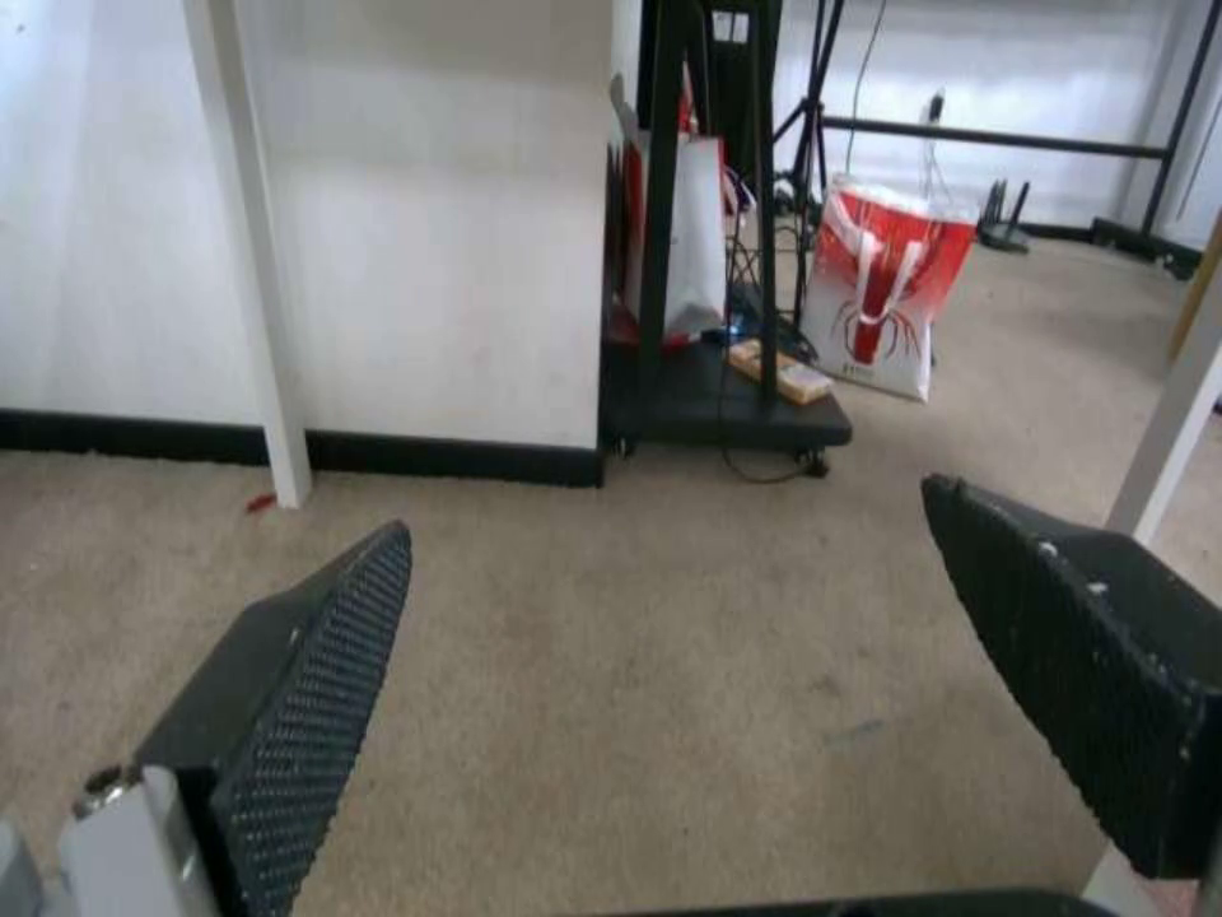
In this image, is the bag at (889, 250) narrower than 0.4 m? Return a boolean. Answer: True
